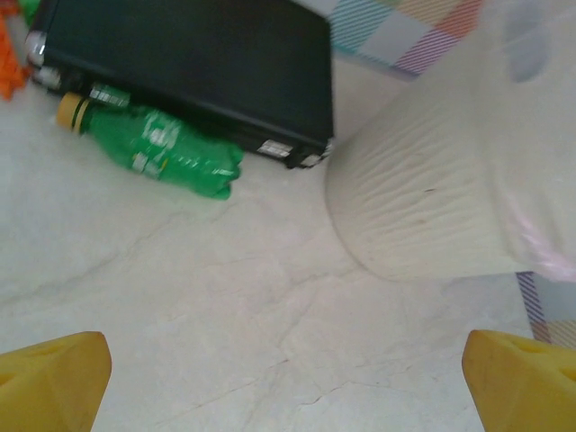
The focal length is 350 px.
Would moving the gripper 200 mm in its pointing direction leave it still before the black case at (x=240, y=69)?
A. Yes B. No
A

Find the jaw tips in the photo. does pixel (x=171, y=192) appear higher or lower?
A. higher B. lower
A

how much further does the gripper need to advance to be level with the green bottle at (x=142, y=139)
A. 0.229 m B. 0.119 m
A

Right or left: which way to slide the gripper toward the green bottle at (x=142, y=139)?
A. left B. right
A

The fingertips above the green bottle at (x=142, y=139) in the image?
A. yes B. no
B

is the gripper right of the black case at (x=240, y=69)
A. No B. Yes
B

